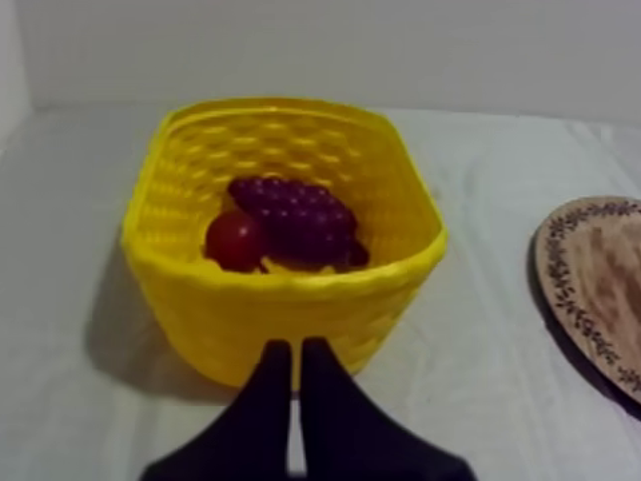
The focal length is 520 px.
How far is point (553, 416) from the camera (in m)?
0.296
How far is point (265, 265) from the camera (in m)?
0.409
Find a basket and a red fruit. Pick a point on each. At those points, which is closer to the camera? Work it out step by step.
Basket: pixel (326, 143), depth ~ 43.4 cm
Red fruit: pixel (235, 241), depth ~ 38.5 cm
Compare the depths: 38.5 < 43.4
Closer to the camera: red fruit
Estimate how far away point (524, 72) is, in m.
0.640
